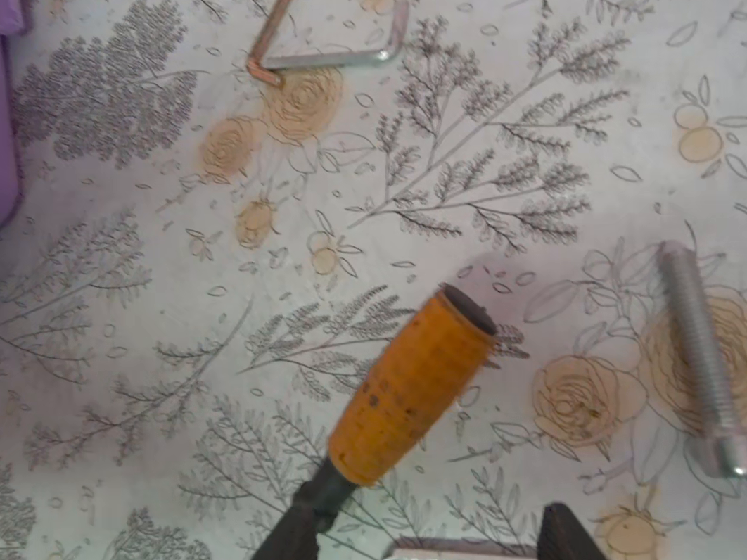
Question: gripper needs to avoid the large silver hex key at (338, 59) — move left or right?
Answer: right

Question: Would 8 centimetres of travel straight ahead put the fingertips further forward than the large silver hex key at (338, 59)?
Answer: nope

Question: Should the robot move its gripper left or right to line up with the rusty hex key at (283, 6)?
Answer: left

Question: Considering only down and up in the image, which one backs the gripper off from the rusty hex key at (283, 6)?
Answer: down

